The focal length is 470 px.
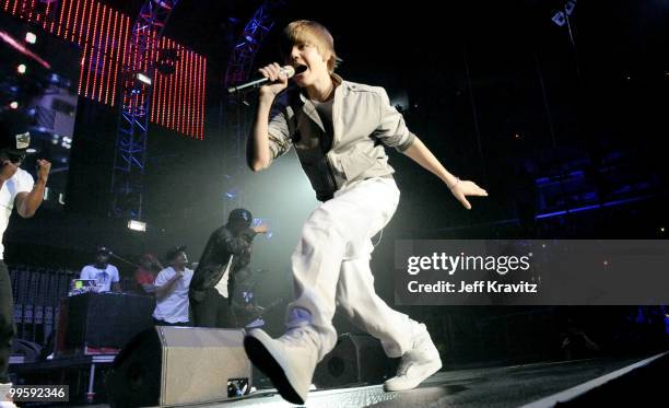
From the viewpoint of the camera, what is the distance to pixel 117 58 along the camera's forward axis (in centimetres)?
1072

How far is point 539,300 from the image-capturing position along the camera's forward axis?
8.69 metres

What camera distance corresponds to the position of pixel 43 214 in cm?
863

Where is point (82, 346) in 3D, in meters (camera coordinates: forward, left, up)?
(5.08, 2.70, -1.52)

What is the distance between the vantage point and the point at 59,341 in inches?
213

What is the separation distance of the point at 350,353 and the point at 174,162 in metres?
9.91

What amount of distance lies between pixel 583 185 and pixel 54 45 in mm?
11597

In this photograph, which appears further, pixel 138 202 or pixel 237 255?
pixel 138 202

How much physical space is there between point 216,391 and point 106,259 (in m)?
5.32

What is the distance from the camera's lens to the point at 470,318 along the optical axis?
31.2ft

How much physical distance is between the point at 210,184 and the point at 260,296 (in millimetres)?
3937

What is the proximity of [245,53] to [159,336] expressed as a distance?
10.1 m

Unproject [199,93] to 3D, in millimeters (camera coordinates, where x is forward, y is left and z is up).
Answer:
(12977, 3695, 3022)

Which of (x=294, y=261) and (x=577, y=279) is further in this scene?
(x=577, y=279)

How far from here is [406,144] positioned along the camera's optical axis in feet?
7.38

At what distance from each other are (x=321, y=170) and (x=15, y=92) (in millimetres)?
8146

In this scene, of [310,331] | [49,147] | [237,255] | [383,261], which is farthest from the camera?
[383,261]

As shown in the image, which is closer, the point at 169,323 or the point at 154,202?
the point at 169,323

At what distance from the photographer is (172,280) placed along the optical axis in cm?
550

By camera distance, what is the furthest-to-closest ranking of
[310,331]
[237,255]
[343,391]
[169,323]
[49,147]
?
[49,147], [169,323], [237,255], [343,391], [310,331]

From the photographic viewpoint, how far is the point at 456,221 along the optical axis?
10.9 meters

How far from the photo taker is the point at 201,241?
1106 centimetres

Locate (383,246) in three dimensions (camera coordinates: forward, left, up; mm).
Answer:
(10422, -1069, -937)
